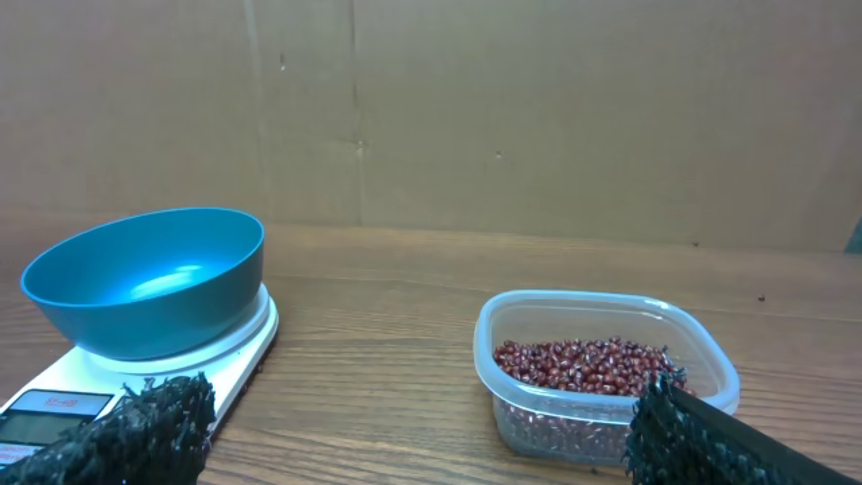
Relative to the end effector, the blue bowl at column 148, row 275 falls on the left.
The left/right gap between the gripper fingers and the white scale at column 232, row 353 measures 158 mm left.
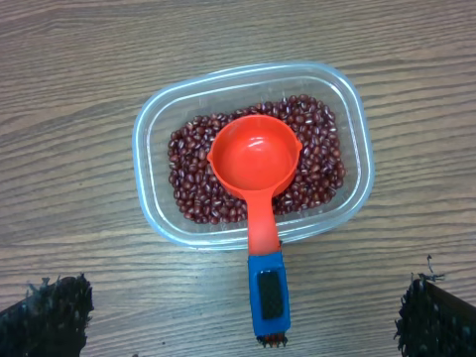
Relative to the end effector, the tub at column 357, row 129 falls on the right.
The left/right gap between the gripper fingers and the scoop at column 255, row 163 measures 3 mm right.
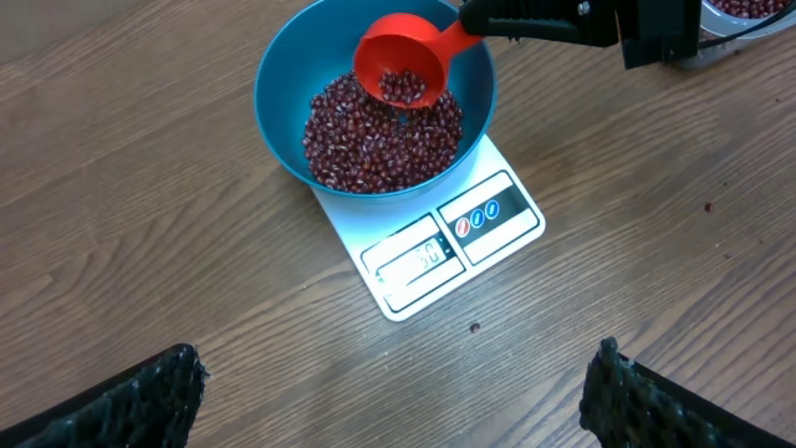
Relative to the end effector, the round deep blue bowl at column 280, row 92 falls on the left.
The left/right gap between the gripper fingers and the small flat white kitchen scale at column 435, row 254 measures 29 mm right.
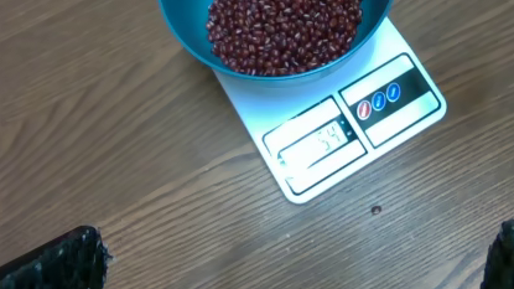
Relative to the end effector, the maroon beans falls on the left.
